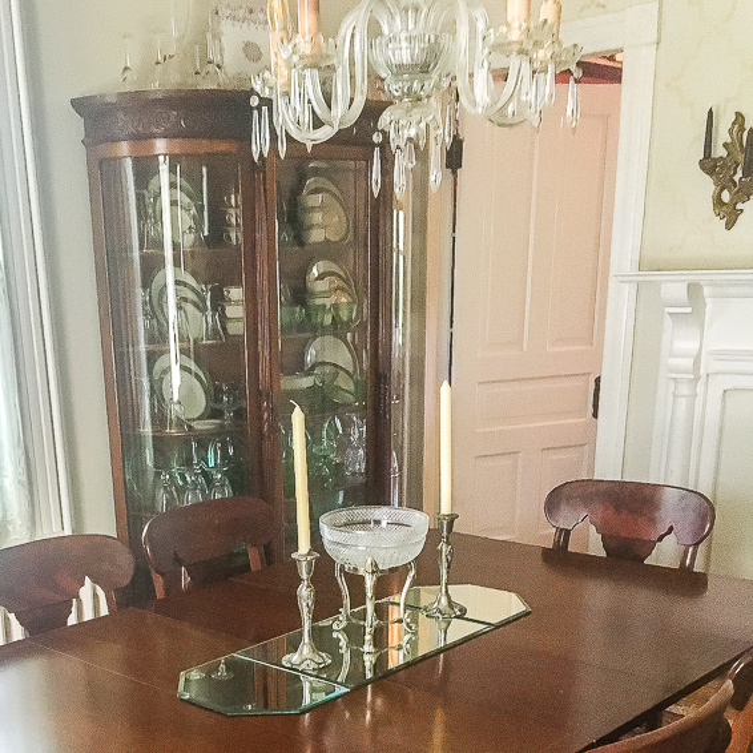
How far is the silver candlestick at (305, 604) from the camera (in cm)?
121.4
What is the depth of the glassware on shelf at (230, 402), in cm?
237.9
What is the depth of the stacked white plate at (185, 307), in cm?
230.1
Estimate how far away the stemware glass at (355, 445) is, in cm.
270.3
